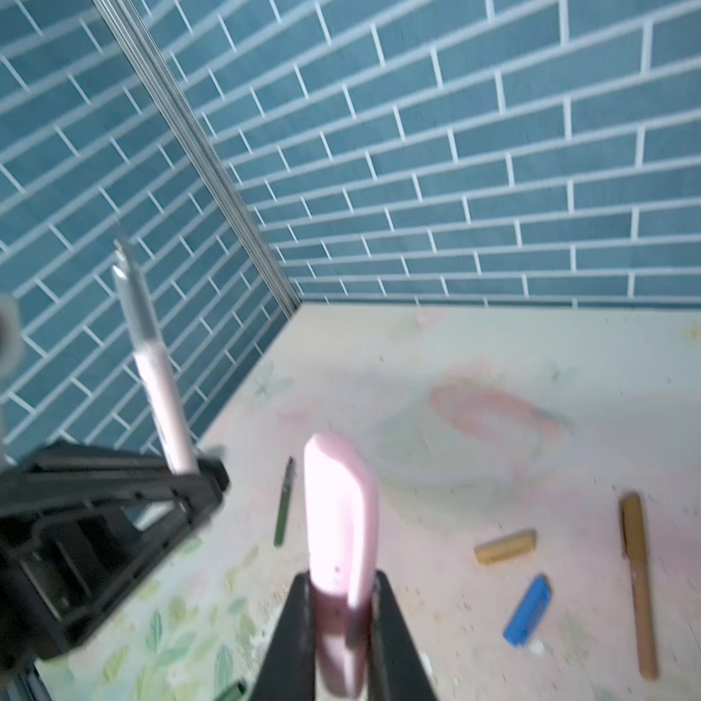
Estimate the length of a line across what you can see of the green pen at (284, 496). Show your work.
True size ≈ 11.9 cm
Edge pixels: (277, 546), (291, 457)
Size in the image = √((291 - 277)² + (546 - 457)²) = 90 px
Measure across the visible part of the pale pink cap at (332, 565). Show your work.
True size ≈ 1.4 cm
Edge pixels: (309, 567), (375, 563)
Size in the image = √((375 - 309)² + (567 - 563)²) = 66 px
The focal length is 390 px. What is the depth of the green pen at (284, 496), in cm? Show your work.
Distance from the camera = focal length · true size / size in the image = 390 · 11.9 / 90 = 51.6 cm
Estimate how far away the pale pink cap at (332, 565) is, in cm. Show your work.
Distance from the camera = focal length · true size / size in the image = 390 · 1.4 / 66 = 8.3 cm
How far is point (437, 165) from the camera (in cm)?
51.9
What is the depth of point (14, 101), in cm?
51.1
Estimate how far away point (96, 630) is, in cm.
15.7
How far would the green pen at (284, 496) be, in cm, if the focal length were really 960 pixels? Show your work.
Distance from the camera = focal length · true size / size in the image = 960 · 11.9 / 90 = 126.9 cm
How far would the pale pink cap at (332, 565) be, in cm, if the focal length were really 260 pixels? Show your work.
Distance from the camera = focal length · true size / size in the image = 260 · 1.4 / 66 = 5.5 cm
